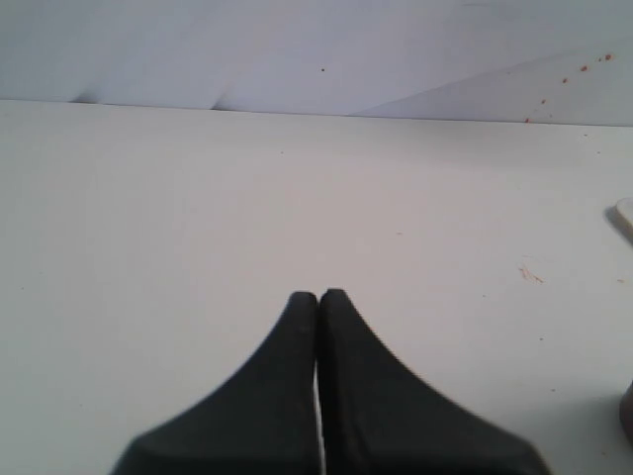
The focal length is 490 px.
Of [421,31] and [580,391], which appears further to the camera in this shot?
[421,31]

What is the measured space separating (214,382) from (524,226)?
31.1cm

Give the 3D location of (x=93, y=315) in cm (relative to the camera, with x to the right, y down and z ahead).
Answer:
(-15.9, 7.2, 35.3)

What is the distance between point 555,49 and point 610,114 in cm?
12.6

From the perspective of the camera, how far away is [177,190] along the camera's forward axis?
19.34 inches

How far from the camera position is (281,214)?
0.46 meters

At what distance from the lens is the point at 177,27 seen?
0.59 meters

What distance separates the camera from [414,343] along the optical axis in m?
0.34

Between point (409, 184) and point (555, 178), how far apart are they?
161 millimetres

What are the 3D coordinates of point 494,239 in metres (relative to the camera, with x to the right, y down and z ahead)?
(0.159, 0.022, 0.435)

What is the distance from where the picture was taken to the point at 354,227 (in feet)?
1.46

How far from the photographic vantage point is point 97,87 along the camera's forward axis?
25.37 inches

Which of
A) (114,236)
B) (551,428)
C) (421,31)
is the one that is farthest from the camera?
(421,31)

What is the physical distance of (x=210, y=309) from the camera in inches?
14.06

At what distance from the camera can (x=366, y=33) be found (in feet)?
1.96

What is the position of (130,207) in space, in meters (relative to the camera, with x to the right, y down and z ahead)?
(-0.176, -0.008, 0.466)

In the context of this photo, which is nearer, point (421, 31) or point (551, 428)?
point (551, 428)

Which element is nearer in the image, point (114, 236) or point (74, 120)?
point (114, 236)

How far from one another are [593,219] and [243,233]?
12.97 inches

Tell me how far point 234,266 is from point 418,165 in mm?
257

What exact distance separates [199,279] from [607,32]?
547 mm

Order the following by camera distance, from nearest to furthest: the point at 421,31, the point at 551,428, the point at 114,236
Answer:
the point at 551,428 < the point at 114,236 < the point at 421,31

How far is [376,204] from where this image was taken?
480mm
